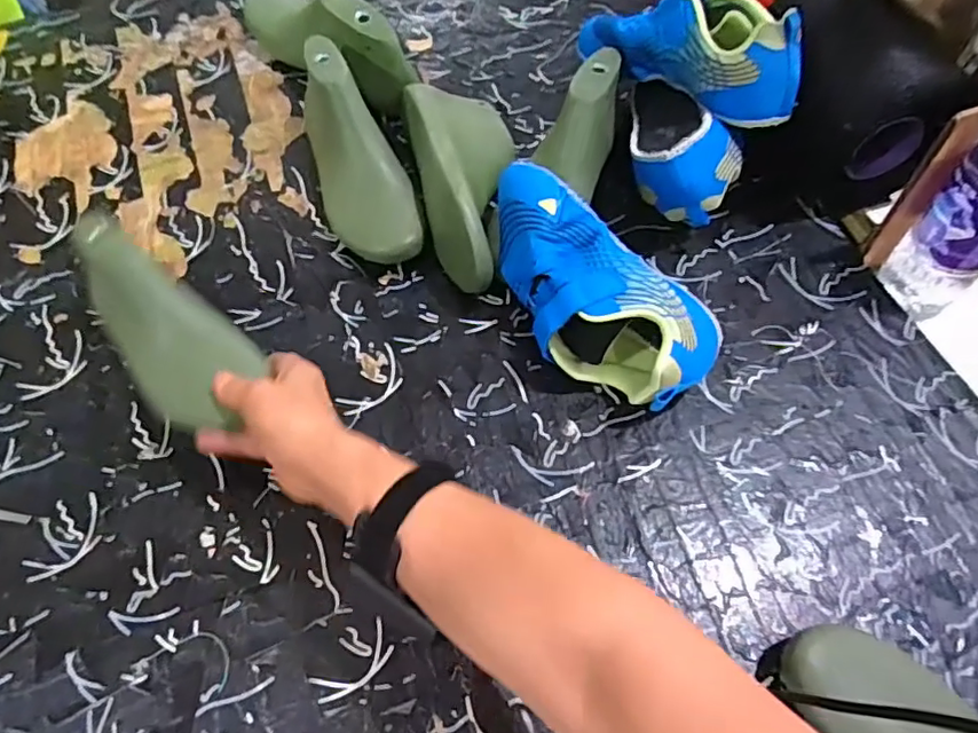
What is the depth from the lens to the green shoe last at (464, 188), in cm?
57.3
